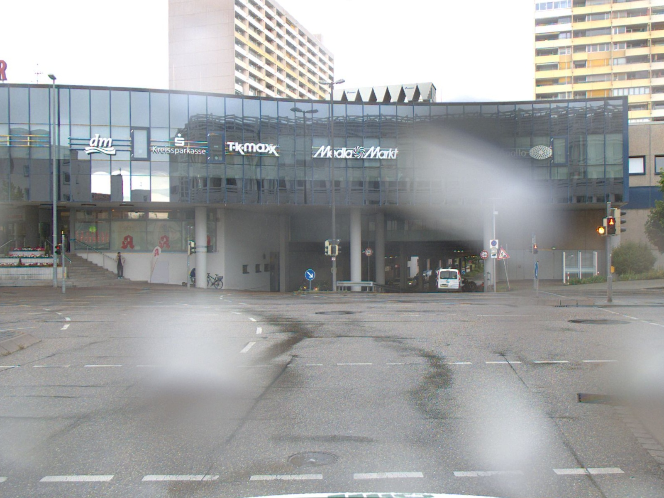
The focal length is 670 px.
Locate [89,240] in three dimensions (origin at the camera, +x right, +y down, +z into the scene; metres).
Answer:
(-17.07, -0.61, 47.42)

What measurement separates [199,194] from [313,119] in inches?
369

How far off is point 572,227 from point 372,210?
53.0 feet

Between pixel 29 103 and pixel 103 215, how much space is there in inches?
419

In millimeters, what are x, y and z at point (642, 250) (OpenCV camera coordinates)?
(21235, 128, 45446)

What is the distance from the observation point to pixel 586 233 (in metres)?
53.2

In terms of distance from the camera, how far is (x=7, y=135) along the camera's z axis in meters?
42.0

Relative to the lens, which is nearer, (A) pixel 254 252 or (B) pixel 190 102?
(B) pixel 190 102

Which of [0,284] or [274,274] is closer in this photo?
[0,284]

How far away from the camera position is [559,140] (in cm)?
4674

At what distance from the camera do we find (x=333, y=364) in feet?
30.8

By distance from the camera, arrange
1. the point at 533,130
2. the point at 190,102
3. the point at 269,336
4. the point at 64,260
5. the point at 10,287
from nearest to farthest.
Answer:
the point at 269,336 → the point at 64,260 → the point at 10,287 → the point at 190,102 → the point at 533,130

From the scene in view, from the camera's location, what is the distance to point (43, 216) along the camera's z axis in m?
48.4

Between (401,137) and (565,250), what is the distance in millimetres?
14628

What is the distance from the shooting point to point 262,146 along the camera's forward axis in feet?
148

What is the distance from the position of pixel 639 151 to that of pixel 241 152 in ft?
102

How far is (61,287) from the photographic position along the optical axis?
42.0 meters

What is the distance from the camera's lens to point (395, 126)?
47.3 m

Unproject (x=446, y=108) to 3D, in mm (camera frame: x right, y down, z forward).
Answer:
(8140, -9547, 47429)

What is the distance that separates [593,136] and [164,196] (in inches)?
1160

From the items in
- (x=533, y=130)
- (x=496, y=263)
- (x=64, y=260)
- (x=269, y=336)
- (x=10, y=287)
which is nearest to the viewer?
(x=269, y=336)

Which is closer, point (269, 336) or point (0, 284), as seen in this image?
point (269, 336)

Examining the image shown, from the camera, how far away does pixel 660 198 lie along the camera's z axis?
2030 inches
